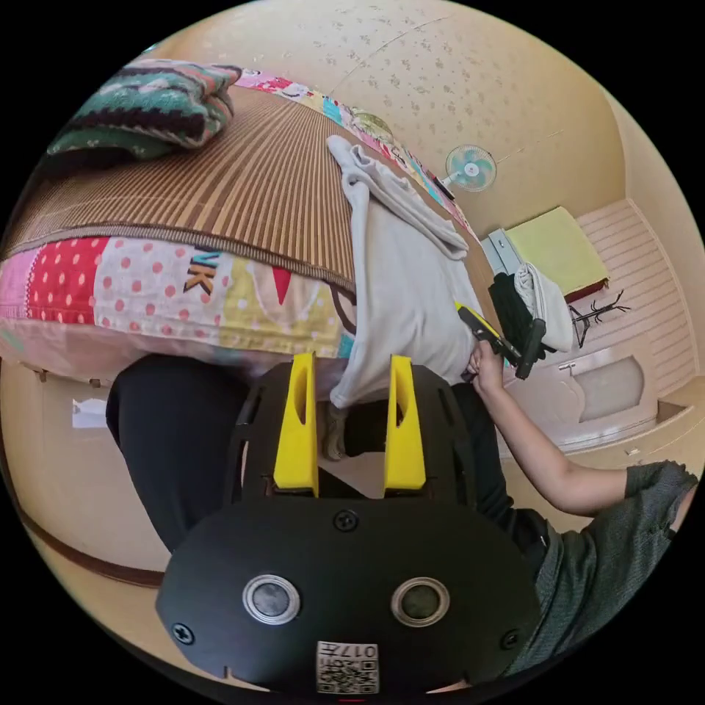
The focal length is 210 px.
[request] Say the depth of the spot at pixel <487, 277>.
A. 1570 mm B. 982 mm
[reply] B
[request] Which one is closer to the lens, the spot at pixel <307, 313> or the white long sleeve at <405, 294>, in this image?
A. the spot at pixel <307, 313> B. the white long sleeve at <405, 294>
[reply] A
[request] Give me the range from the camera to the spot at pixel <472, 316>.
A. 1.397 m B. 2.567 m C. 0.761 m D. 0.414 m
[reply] D
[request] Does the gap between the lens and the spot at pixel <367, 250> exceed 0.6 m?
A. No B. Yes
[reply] A
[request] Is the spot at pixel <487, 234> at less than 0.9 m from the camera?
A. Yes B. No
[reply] B
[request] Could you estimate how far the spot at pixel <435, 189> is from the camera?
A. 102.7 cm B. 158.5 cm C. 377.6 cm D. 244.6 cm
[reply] A
